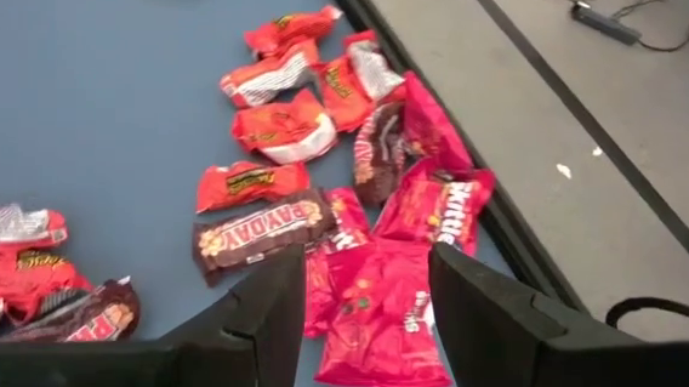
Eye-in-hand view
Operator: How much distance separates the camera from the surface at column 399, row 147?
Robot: 0.293 metres
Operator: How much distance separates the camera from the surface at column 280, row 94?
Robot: 0.310 metres
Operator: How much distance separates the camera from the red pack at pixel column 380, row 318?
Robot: 0.227 metres
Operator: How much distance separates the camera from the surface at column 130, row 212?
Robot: 0.256 metres
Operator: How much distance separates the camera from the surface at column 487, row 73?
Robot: 1.506 metres
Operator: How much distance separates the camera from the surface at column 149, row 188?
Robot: 0.265 metres
